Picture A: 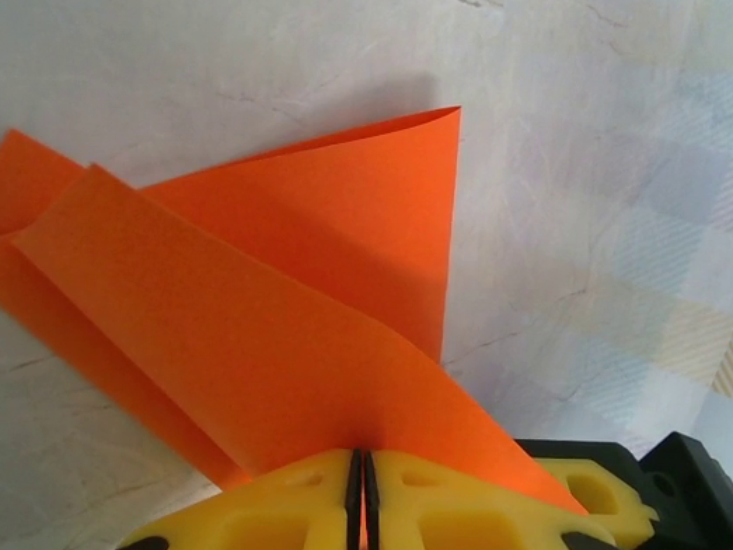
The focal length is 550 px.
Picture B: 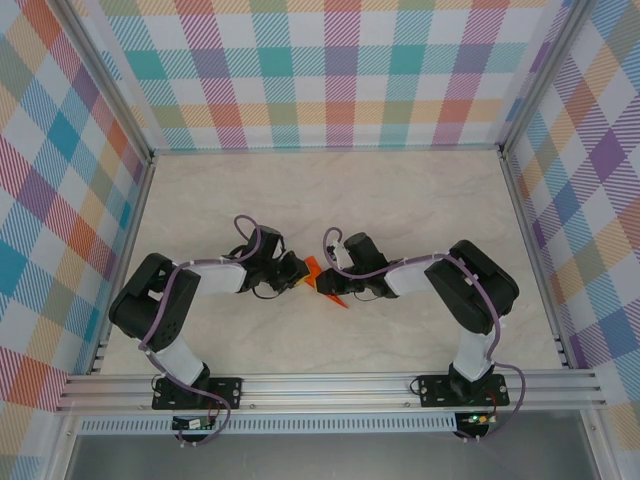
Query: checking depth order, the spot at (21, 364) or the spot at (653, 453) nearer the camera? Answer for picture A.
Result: spot at (21, 364)
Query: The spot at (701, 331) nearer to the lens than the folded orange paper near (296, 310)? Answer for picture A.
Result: no
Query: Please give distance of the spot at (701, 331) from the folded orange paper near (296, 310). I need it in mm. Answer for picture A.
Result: 427
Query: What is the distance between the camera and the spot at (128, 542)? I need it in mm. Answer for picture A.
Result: 64
